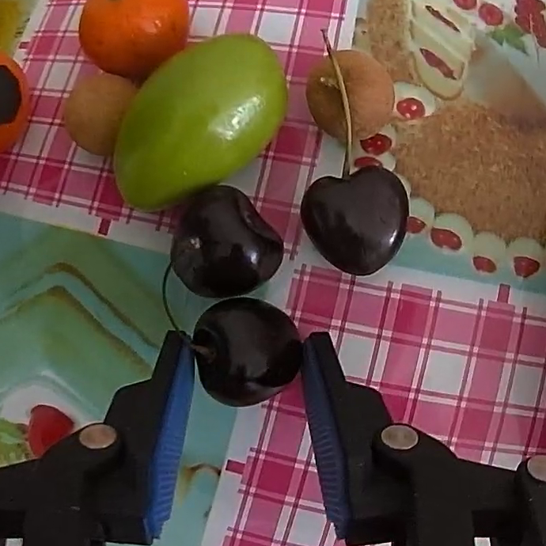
**I'd like the real length of the large green fruit near (203,115), please. Measure in centimetres. Round it. Write numbers in words.**
five centimetres

**Distance between the large green fruit near (203,115) and the dark cherry near (225,251) please
Measure in centimetres. Round it. Write numbers in words.**
three centimetres

**Does the large green fruit near (203,115) fit in 5 centimetres of space side to side?**
yes

**Can you tell whether the dark cherry near (225,251) is broader than 1 centimetre?**
yes

